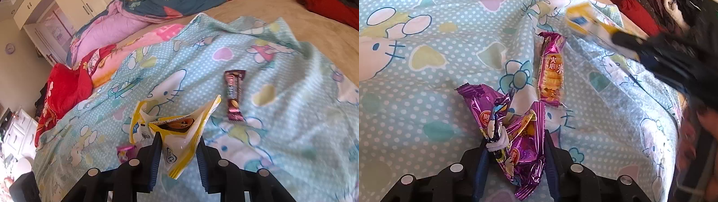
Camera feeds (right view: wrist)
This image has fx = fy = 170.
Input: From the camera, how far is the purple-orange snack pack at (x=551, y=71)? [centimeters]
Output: It's about 15 cm away.
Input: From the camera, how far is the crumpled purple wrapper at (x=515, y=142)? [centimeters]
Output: It's about 10 cm away.
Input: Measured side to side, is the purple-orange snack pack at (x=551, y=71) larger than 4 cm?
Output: nope
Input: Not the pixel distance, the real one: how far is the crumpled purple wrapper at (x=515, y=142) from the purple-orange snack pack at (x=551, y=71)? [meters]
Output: They're about 0.08 m apart.
